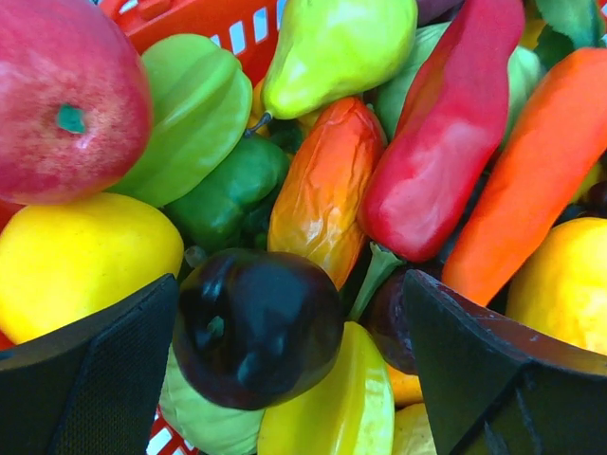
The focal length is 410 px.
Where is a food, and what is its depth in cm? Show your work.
Pixel: (260, 318)
Edge pixels: (249, 410), (266, 253)
Size in the image = sqrt((266 - 249)**2 + (410 - 253)**2) = 158 px
Physical size ~ 5.4 cm
Depth = focal length * physical size / size in the image = 410 * 5.4 / 158 = 14.0 cm
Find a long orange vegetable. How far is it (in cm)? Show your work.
Pixel: (578, 109)
Edge pixels: (505, 149), (572, 194)
Size in the image = sqrt((572 - 505)**2 + (194 - 149)**2) = 81 px
Physical size ~ 3.4 cm
Depth = focal length * physical size / size in the image = 410 * 3.4 / 81 = 17.2 cm
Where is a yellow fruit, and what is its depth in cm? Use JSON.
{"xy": [81, 251], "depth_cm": 14.8}
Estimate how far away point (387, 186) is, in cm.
16.8
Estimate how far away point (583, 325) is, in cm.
15.7
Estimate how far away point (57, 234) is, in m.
0.15
